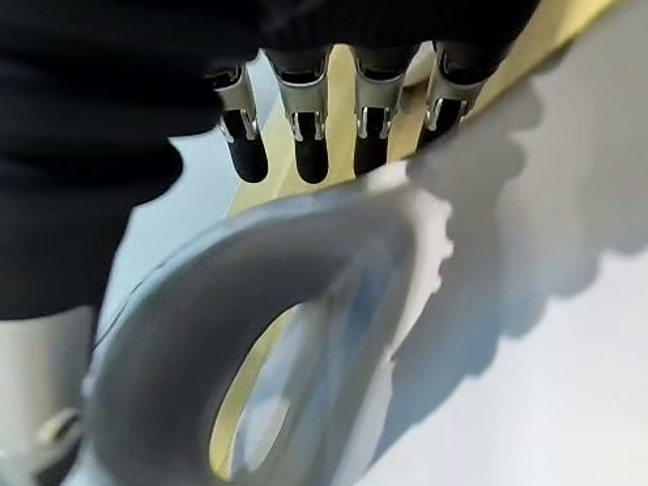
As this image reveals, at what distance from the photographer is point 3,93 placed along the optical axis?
0.150 feet

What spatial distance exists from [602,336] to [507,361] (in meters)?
0.019

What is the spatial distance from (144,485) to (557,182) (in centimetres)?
12.9

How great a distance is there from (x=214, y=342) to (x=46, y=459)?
57 millimetres

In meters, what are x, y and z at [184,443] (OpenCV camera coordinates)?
(-0.042, 0.061, 0.125)

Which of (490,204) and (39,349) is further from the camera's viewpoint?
(490,204)

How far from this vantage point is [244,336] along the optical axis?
136mm

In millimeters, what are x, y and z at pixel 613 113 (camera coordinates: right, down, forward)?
(67, -30, 95)

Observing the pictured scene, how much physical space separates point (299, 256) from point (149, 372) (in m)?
0.053

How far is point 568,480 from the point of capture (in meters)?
0.069

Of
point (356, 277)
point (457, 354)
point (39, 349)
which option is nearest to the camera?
point (39, 349)

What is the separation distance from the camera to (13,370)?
0.064m

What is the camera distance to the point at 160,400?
0.393ft

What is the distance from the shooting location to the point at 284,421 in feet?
0.415

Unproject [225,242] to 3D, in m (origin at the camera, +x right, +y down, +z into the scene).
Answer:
(-0.028, 0.000, 0.118)

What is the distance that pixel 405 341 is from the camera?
0.109 meters

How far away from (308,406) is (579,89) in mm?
112

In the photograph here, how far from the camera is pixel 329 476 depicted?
10.4 centimetres

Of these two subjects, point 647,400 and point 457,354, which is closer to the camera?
point 647,400

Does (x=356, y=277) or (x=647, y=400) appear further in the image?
(x=356, y=277)

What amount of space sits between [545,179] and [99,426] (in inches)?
4.99

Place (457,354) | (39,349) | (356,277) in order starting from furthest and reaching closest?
(356,277), (457,354), (39,349)

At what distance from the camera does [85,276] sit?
63 millimetres
